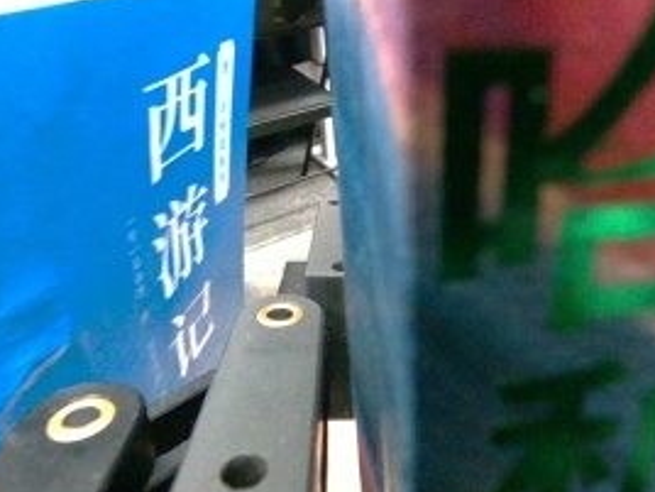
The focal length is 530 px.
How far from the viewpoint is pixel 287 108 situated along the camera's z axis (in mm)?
1445

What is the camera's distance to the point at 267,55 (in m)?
1.672

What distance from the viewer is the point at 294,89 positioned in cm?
157.8

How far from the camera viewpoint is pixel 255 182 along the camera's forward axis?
1.926m

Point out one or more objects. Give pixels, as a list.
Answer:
- blue cover [42, 248]

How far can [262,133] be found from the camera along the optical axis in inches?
54.96
